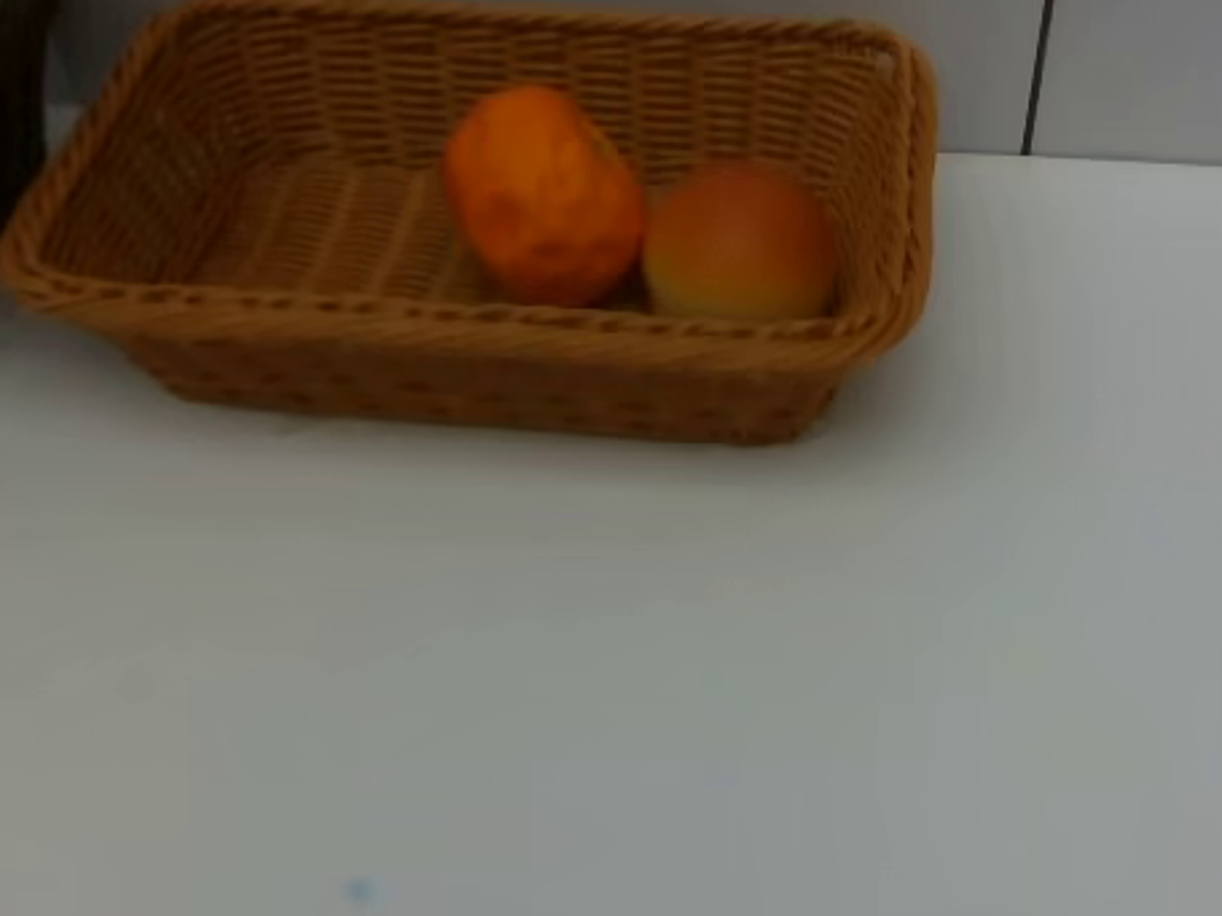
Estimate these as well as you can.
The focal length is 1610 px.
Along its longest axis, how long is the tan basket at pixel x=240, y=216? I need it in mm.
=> 273 millimetres
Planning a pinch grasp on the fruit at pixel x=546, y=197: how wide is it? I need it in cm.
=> 7 centimetres
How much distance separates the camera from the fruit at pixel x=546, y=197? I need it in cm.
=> 50 centimetres
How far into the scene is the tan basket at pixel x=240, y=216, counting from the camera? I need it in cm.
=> 58 centimetres
